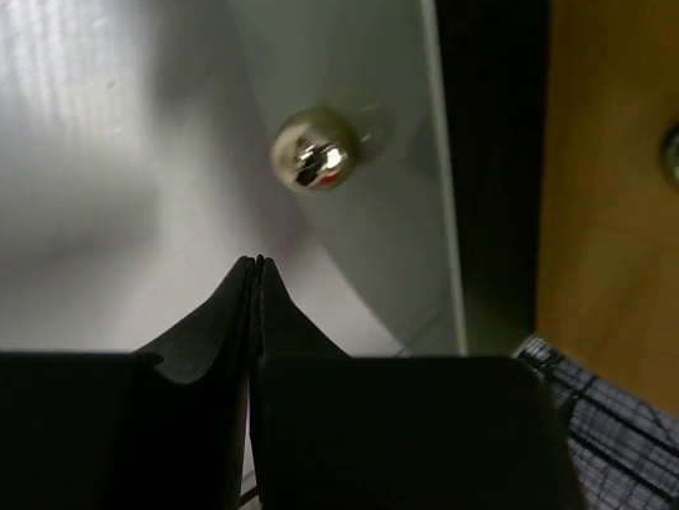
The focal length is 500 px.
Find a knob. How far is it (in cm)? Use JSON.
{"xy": [313, 155], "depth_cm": 13.1}
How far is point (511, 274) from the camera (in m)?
0.154
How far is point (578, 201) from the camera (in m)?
0.131
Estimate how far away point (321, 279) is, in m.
0.252
